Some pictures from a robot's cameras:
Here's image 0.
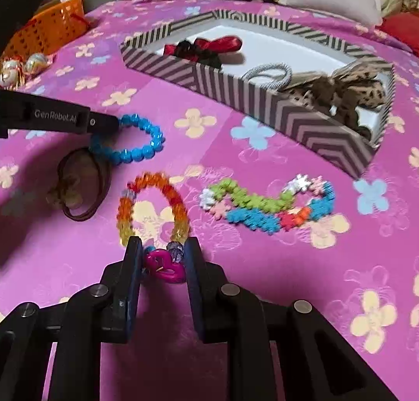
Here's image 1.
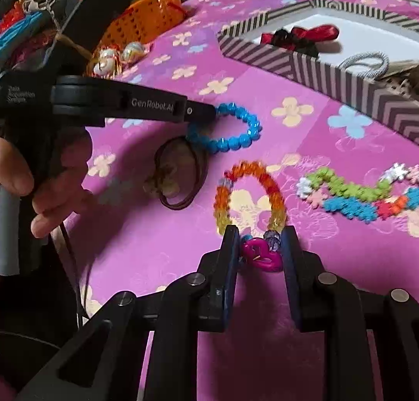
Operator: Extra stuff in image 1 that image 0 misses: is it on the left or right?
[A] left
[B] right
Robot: A
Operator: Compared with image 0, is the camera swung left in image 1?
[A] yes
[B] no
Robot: A
